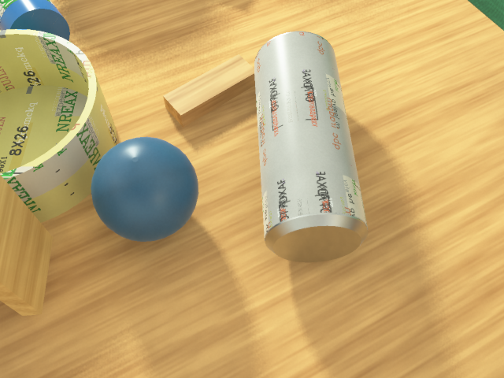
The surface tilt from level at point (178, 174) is 49°.
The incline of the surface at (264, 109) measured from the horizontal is 62°.
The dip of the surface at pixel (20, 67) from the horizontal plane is 90°.
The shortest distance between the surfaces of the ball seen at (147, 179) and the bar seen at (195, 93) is 40 millimetres.
